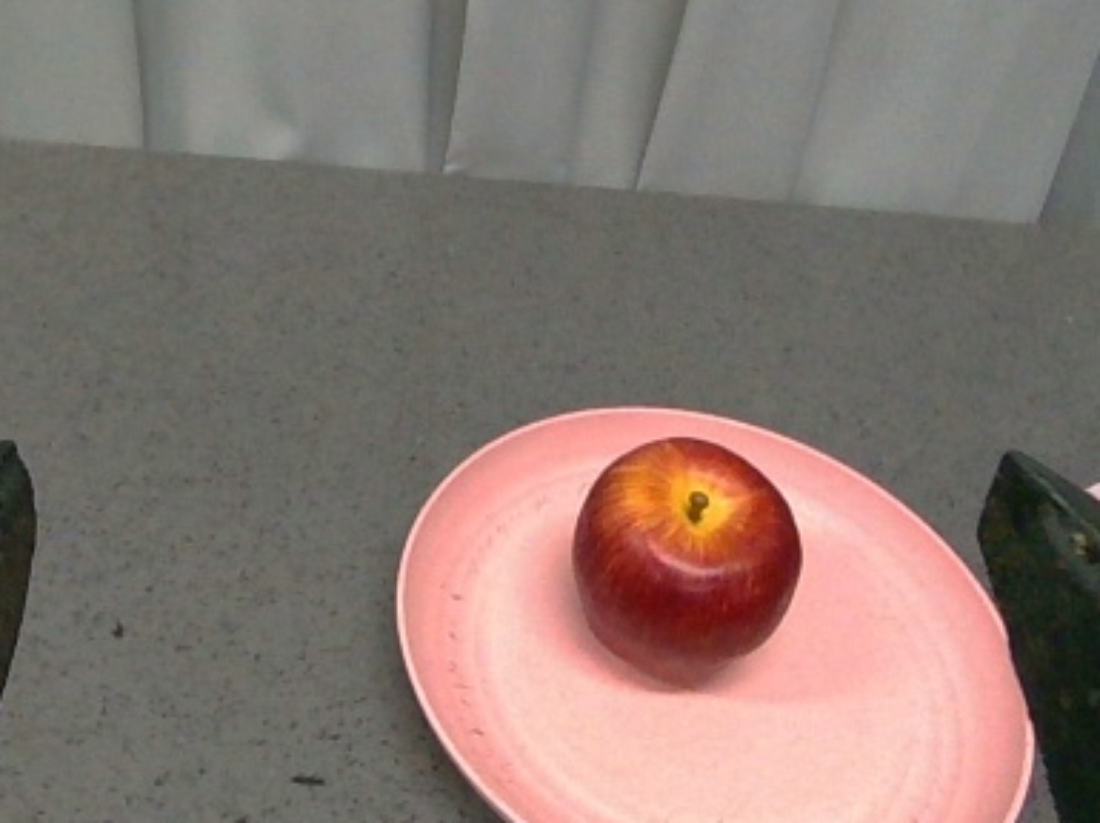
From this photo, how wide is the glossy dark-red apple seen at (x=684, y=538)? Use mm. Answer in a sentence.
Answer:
The span of the glossy dark-red apple seen at (x=684, y=538) from edge to edge is 76 mm.
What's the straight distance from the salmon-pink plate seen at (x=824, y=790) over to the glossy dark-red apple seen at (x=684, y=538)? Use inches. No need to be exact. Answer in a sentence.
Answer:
The distance separating the salmon-pink plate seen at (x=824, y=790) and the glossy dark-red apple seen at (x=684, y=538) is roughly 4 in.
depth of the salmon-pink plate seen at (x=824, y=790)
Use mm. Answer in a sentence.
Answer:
Along the camera's viewing axis, the salmon-pink plate seen at (x=824, y=790) is 382 mm out.
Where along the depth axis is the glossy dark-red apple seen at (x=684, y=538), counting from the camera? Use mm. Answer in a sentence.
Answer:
The glossy dark-red apple seen at (x=684, y=538) is at a depth of 387 mm.
